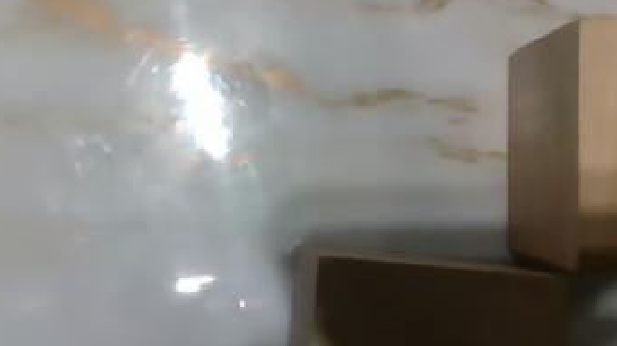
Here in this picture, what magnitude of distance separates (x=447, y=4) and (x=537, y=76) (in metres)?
0.04

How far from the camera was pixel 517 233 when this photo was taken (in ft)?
0.80

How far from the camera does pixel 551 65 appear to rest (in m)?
0.21

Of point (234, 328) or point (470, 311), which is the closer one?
point (470, 311)

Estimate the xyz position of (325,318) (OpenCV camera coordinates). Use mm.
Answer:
(4, 32, 181)

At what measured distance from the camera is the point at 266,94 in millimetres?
247

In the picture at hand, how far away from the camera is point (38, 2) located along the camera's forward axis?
0.24 metres

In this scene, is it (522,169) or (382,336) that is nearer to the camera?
(382,336)

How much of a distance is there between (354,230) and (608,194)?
0.259ft

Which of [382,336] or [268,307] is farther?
[268,307]

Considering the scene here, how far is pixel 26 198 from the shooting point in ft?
0.79

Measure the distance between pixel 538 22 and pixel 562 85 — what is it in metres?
0.06

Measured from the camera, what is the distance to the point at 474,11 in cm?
25.2

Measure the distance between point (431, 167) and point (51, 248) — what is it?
118 millimetres

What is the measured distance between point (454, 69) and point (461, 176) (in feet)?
0.11

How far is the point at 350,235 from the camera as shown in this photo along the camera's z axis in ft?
0.81

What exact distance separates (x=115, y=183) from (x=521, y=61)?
12.5 cm

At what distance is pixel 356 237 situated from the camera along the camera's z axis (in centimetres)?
24.8

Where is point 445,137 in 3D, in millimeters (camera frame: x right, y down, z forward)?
(42, -11, 251)

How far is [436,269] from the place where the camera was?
18.3 centimetres

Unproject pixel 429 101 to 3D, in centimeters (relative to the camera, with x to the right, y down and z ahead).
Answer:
(3.7, -2.2, 25.1)
